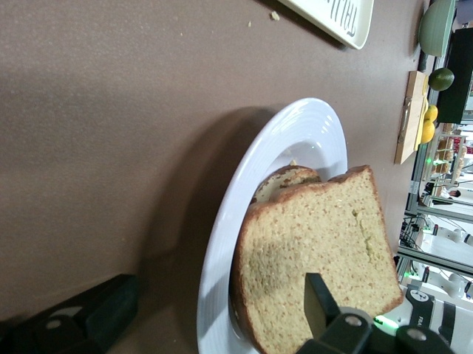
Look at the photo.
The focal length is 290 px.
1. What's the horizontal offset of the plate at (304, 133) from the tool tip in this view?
It comes to 5.6 centimetres to the right.
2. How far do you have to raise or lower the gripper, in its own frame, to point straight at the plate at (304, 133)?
I'd say 9.2 centimetres up.
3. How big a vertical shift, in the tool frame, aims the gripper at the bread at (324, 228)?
2.5 centimetres up relative to the gripper axis.
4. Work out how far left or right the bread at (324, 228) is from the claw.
7.0 centimetres to the right, approximately.
